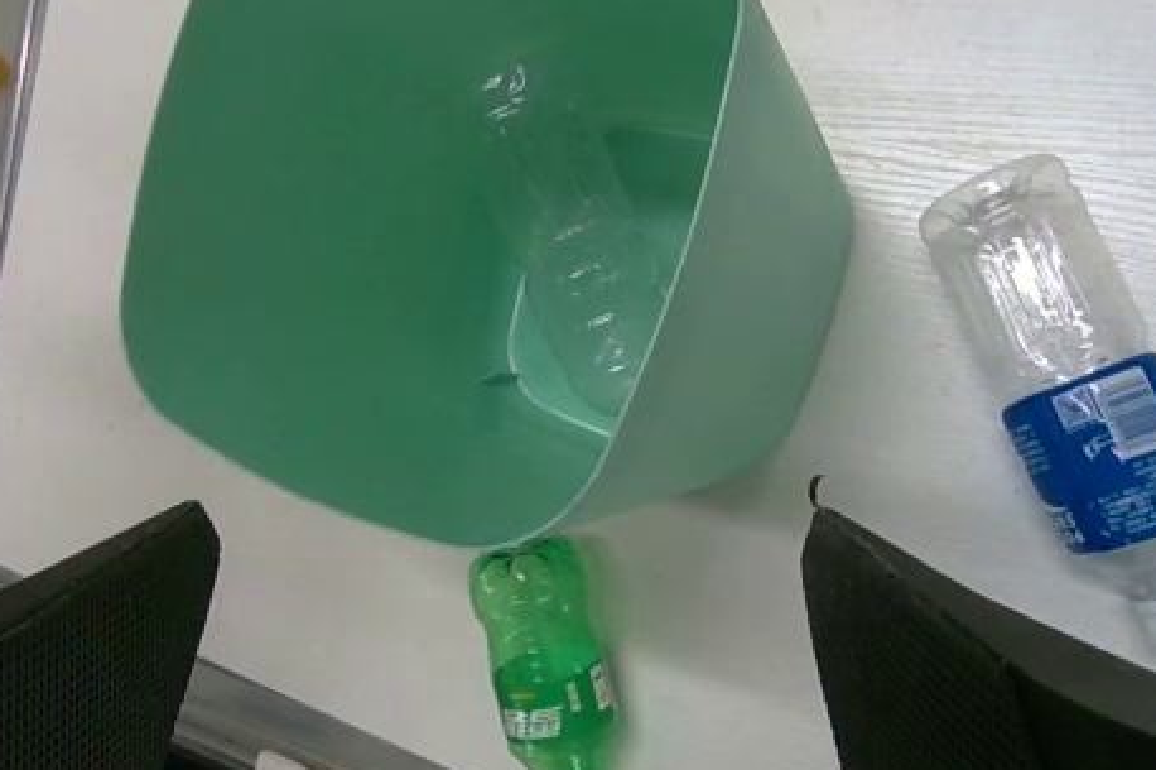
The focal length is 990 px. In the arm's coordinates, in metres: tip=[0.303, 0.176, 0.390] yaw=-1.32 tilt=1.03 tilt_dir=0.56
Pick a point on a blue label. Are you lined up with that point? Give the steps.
Blue label: at (1111, 448)
Going straight down, the gripper lands at: (886, 492)
Offset right in the picture ≈ 0.095 m
Offset up in the picture ≈ 0.019 m
Picture right, in the arm's axes = (cos(yaw), sin(yaw)) = (cos(-1.32), sin(-1.32)) = (0.248, -0.969)
Picture up, in the arm's axes = (-sin(yaw), cos(yaw)) = (0.969, 0.248)
Move = offset right × picture right + offset up × picture up = 0.095 × (0.248, -0.969) + 0.019 × (0.969, 0.248) = (0.042, -0.087) m
Goal = tip + move = (0.303, 0.176) + (0.042, -0.087) = (0.345, 0.089) m
Length of the move = √(0.042² + (-0.087)²) = 0.097 m
Lined up (within 0.02 m)? 0.097 ≥ 0.02, so no
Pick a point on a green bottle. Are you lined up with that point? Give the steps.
Green bottle: at (528, 592)
Going straight down, the gripper lands at: (886, 492)
Offset right in the picture ≈ -0.167 m
Offset up in the picture ≈ -0.052 m
Picture right, in the arm's axes = (cos(yaw), sin(yaw)) = (cos(-1.32), sin(-1.32)) = (0.248, -0.969)
Picture up, in the arm's axes = (-sin(yaw), cos(yaw)) = (0.969, 0.248)
Move = offset right × picture right + offset up × picture up = -0.167 × (0.248, -0.969) + (-0.052) × (0.969, 0.248) = (-0.092, 0.149) m
Goal = tip + move = (0.303, 0.176) + (-0.092, 0.149) = (0.211, 0.325) m
Length of the move = √((-0.092)² + 0.149²) = 0.175 m
Lined up (within 0.02 m)? 0.175 ≥ 0.02, so no
